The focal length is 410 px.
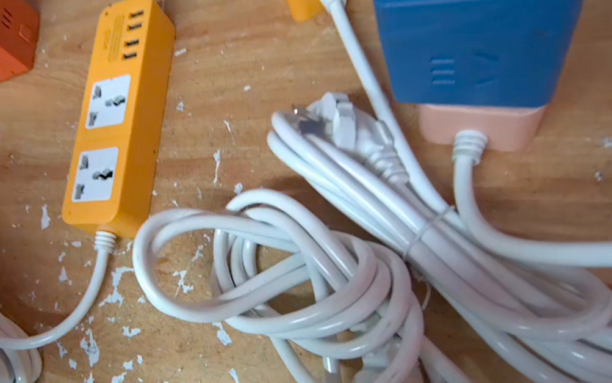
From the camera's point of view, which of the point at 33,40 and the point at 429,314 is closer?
the point at 429,314

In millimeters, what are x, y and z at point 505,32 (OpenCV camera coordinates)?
(62, -46, 159)

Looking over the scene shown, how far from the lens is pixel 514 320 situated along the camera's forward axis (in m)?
0.161

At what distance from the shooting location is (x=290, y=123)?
8.62 inches

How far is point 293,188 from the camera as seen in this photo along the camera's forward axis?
246 millimetres

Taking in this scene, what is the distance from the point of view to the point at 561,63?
169mm

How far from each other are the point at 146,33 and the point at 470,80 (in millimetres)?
207

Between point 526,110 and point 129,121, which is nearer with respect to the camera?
point 526,110

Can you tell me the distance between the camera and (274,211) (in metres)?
0.209

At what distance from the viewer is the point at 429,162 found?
232 mm

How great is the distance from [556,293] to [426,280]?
1.71 inches

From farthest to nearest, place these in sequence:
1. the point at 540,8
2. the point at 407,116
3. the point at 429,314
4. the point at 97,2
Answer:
1. the point at 97,2
2. the point at 407,116
3. the point at 429,314
4. the point at 540,8

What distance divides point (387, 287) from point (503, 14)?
3.81 inches

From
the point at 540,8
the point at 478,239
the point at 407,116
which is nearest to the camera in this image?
the point at 540,8

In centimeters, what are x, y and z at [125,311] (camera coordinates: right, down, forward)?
(-11.8, 7.2, 24.3)

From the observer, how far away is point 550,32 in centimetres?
15.6

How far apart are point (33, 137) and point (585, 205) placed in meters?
0.375

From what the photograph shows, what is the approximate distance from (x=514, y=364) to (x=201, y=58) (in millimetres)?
252

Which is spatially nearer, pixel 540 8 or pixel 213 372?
pixel 540 8

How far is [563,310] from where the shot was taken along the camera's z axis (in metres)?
0.166

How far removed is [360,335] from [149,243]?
0.106 metres

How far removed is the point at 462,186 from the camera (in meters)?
0.199

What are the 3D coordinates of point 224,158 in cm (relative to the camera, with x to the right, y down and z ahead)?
(-5.5, -1.9, 26.6)
